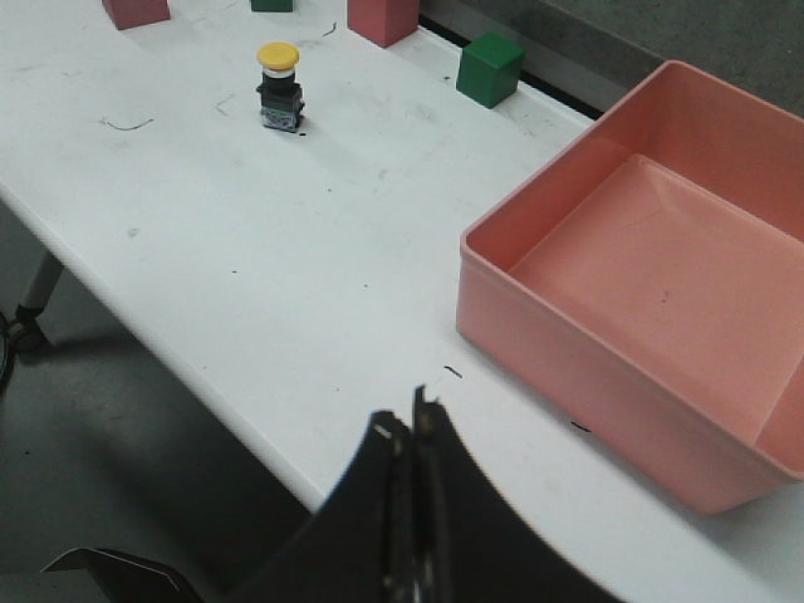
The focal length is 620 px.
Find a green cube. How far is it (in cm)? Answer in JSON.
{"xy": [490, 69], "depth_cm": 62.5}
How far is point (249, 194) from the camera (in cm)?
55.6
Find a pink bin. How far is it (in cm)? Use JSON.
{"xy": [632, 282], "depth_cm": 52.3}
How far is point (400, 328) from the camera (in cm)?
48.2
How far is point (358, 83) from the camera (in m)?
0.670
